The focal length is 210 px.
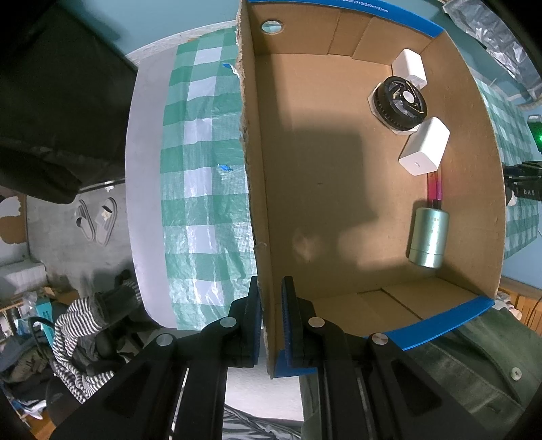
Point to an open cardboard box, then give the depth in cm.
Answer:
(322, 152), 20.1 cm

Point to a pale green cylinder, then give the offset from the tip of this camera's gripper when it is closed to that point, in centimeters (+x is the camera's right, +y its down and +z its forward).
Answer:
(428, 237), offset (17.1, -2.5, 4.5)

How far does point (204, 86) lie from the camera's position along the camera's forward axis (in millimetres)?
197

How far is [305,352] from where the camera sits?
0.07 meters

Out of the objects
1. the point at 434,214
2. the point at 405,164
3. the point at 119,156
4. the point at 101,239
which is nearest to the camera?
the point at 434,214

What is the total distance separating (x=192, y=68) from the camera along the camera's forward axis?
0.20 metres

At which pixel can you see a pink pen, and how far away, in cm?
[434,186], 19.3 cm

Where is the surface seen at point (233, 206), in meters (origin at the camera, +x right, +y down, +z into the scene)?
(-0.037, -0.021, 0.207)

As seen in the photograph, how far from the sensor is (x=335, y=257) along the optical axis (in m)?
0.21

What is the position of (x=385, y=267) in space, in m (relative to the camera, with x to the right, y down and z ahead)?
(0.133, 0.046, 0.209)

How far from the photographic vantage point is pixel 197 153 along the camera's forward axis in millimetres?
203

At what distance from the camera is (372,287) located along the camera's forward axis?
0.692ft

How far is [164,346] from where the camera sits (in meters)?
0.06

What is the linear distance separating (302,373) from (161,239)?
19.4 centimetres

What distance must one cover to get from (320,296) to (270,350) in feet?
0.37

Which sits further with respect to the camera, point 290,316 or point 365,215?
point 365,215

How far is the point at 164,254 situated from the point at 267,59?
0.868 feet

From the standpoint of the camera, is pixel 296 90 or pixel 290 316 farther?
pixel 296 90

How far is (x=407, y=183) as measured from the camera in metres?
0.20

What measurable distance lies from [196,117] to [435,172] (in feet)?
0.96

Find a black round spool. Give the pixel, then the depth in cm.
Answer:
[400,98], 14.7 cm
